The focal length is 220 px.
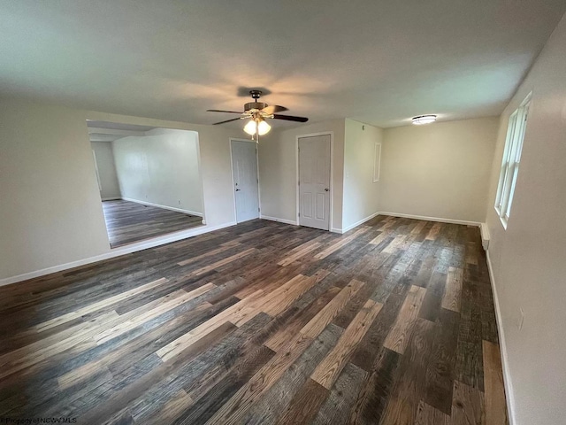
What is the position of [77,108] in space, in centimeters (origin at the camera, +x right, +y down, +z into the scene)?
(-310, -157, 336)

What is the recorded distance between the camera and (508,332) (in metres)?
1.73

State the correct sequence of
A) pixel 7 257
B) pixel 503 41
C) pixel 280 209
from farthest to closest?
1. pixel 280 209
2. pixel 7 257
3. pixel 503 41

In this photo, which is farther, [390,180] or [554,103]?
[390,180]

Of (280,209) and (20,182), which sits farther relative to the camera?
(280,209)

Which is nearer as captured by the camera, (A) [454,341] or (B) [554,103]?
(B) [554,103]

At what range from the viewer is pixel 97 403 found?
148 centimetres

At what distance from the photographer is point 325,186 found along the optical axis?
500cm

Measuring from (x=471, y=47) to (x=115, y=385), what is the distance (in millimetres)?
3712

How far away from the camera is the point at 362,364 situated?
171 centimetres

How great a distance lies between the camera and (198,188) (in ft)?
21.2

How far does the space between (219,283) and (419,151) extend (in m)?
5.61

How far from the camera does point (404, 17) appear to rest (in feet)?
4.52

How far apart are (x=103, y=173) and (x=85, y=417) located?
35.7 feet

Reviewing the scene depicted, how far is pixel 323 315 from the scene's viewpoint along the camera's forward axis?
2.28m

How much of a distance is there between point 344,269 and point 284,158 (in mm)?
3346

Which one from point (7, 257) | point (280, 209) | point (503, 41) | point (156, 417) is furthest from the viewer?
point (280, 209)

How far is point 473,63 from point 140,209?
349 inches

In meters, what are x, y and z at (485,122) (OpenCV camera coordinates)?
(4.30, -1.90, 4.71)

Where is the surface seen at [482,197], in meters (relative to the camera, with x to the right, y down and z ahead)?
(4.50, -0.35, 5.03)

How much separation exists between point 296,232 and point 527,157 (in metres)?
3.77

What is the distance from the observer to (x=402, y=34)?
155 cm

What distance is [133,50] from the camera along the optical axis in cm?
173
